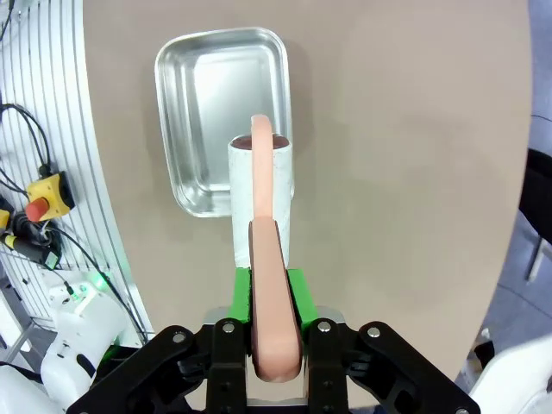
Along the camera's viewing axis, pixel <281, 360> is 102 mm out.
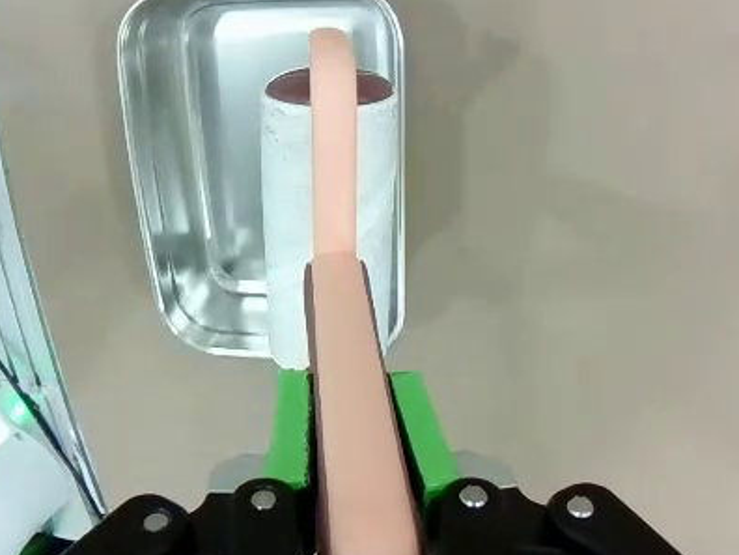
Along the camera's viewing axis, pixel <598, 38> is 306 mm out.
